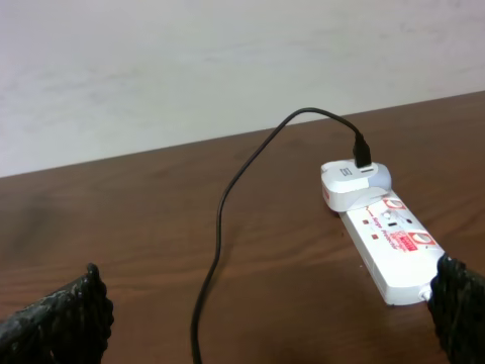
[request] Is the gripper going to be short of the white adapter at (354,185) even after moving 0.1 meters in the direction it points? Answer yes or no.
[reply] yes
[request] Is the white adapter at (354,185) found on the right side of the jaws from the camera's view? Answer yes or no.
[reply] yes
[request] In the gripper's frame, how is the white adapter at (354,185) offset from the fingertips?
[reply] 0.090 meters right, 0.070 meters down, 0.227 meters forward
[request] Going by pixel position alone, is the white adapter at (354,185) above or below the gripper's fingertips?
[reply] above
